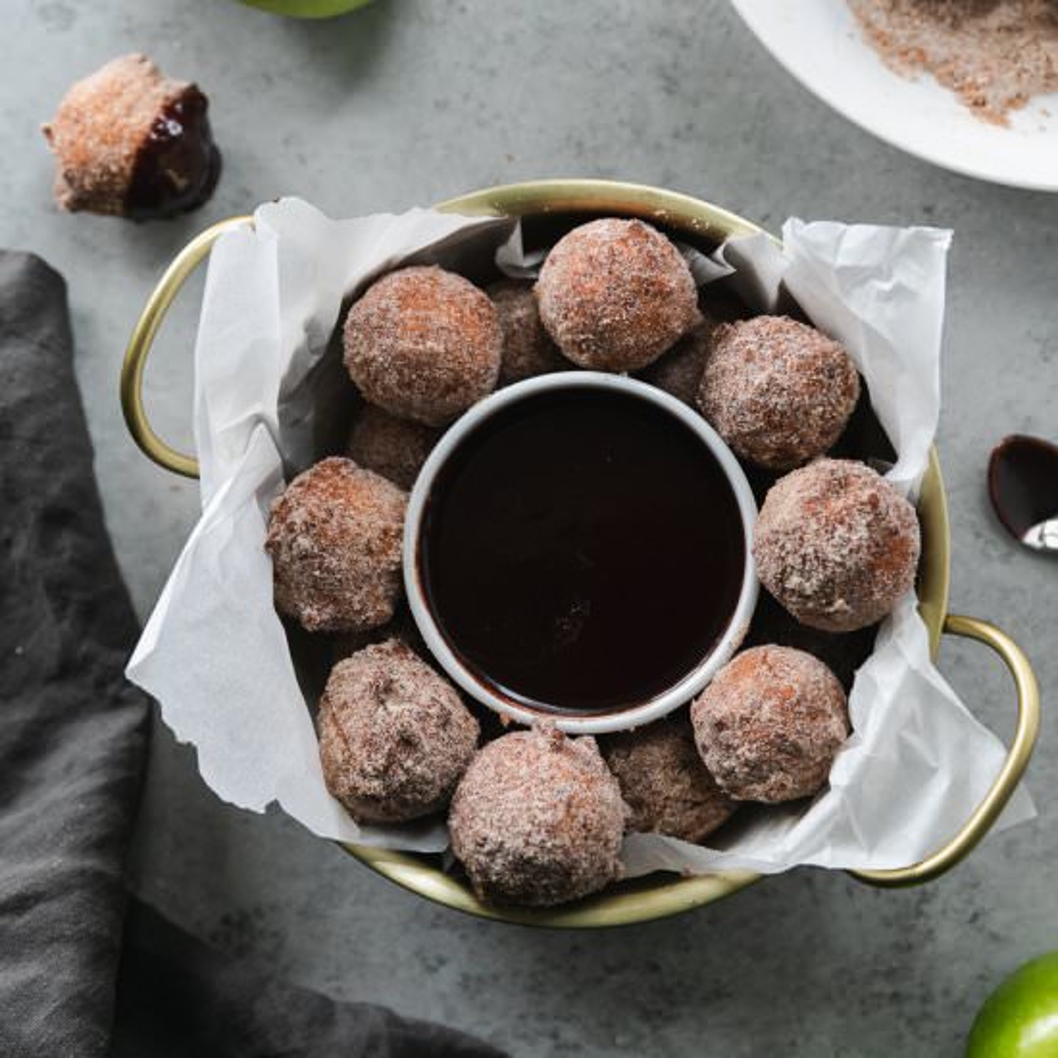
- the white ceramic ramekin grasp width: 9 cm
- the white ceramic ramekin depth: 60 cm
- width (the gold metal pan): 19 cm
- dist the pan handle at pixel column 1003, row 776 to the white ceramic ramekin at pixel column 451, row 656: 14 cm
